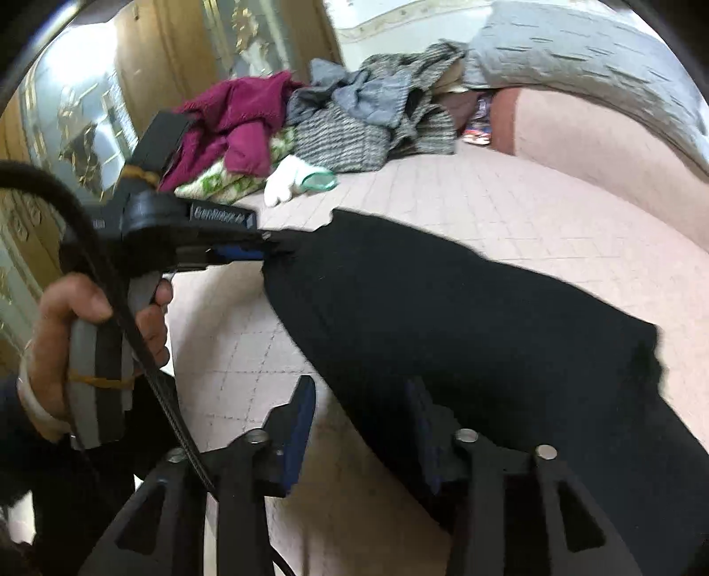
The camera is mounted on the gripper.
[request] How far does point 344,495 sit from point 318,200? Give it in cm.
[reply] 38.9 cm
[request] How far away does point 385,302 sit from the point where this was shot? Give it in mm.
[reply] 183 mm
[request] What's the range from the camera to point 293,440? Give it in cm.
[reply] 8.1 cm
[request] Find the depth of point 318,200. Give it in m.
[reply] 0.394 m
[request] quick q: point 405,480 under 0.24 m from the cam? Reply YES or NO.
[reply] YES
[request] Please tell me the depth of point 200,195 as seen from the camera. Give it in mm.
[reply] 423 mm
